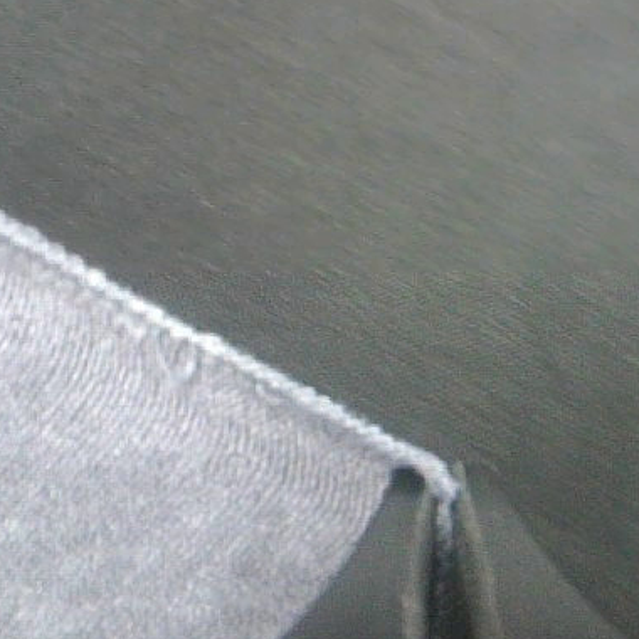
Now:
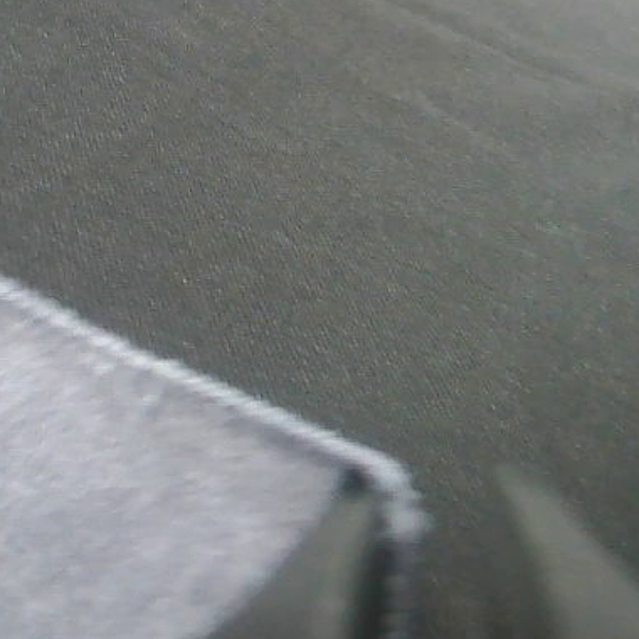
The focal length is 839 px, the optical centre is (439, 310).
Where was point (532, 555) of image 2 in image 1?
on the gripper
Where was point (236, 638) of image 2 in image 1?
on the gripper
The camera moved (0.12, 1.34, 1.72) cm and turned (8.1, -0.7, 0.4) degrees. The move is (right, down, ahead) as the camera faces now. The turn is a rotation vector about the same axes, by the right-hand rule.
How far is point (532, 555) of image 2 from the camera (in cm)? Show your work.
In image 1: it moves with the camera, so can't triangulate
Depth ≈ 10.2 cm
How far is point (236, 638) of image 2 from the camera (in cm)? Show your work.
In image 1: it moves with the camera, so can't triangulate
Depth ≈ 7.7 cm
